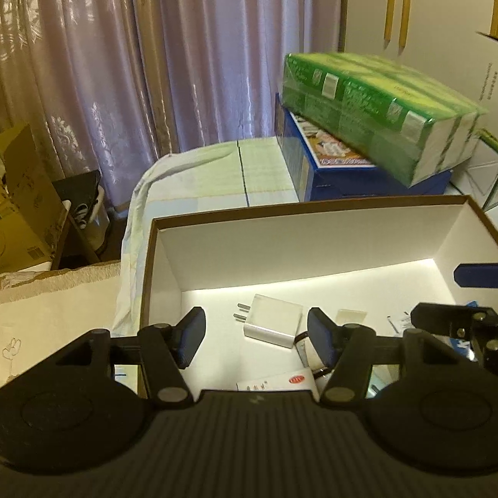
[request] open gripper how much for the charger?
[A] 2.1 cm
[B] 4.4 cm
[C] 1.0 cm
[reply] B
[request] Which object, the charger or the box at pixel (490, 177), has more distance to the camera?
[A] the box
[B] the charger
[reply] A
[request] how far away is the charger at pixel (271, 320) from the box at pixel (490, 177)
[A] 65.7 cm
[B] 30.7 cm
[C] 21.0 cm
[D] 44.9 cm
[reply] D
